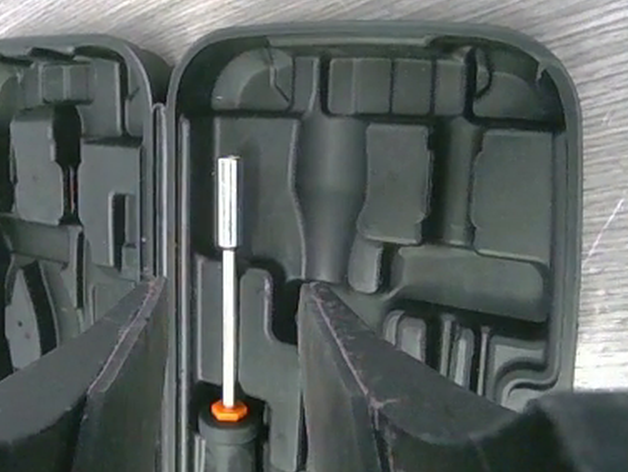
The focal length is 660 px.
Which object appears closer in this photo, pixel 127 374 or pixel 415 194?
pixel 127 374

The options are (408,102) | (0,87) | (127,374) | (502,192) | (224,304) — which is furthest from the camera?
(0,87)

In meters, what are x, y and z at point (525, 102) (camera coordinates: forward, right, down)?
(0.210, 0.065, -0.042)

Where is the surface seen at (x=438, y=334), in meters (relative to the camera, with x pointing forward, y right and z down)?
(0.220, 0.040, 0.032)

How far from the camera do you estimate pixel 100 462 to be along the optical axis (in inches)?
3.08

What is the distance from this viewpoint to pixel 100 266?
29.1 centimetres

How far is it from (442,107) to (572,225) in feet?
0.19

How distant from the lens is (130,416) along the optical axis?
97 millimetres

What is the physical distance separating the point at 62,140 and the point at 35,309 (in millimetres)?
89

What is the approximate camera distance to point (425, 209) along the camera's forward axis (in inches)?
8.44

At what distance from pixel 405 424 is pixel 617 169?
0.548 feet

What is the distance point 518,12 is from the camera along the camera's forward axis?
0.703ft

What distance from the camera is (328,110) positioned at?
0.24 meters

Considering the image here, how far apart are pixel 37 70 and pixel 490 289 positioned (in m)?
0.23

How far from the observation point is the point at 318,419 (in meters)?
0.11

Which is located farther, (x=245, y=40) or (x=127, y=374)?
(x=245, y=40)

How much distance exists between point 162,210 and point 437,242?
107 millimetres

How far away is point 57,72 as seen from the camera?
0.30m

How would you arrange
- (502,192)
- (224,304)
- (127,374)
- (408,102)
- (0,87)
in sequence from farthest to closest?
1. (0,87)
2. (224,304)
3. (408,102)
4. (502,192)
5. (127,374)

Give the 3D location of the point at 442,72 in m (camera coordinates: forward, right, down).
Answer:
(0.219, 0.042, -0.054)

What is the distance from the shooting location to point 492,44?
0.19 meters

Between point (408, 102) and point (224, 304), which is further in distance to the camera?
point (224, 304)

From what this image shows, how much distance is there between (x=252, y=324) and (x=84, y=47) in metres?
0.13
